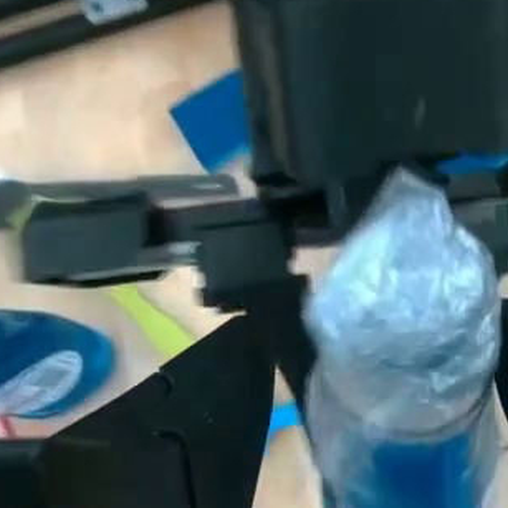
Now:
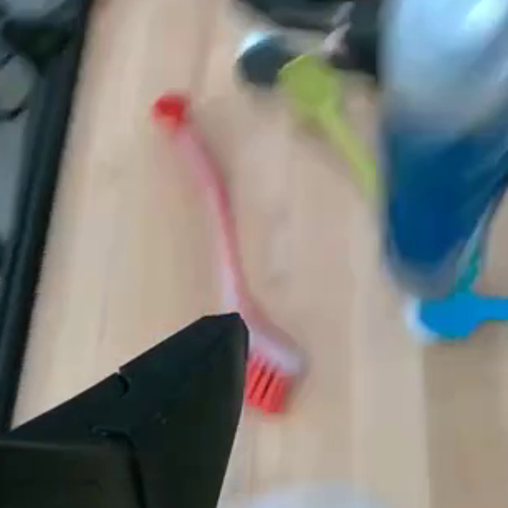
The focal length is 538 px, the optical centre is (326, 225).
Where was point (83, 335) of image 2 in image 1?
out of view
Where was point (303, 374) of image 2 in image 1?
out of view
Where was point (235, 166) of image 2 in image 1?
out of view
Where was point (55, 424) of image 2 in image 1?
on the gripper
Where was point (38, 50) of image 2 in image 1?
out of view
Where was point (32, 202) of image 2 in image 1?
out of view
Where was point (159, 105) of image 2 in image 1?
out of view
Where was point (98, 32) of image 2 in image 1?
out of view
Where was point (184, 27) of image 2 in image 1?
out of view
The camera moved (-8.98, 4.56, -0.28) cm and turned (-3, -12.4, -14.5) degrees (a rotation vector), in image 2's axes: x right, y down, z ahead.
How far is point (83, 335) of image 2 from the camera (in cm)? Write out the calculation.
In image 1: out of view, so can't triangulate
Depth by eye: about 40.1 cm
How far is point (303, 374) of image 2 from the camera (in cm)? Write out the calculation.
In image 1: out of view, so can't triangulate
Depth by eye: about 36.0 cm
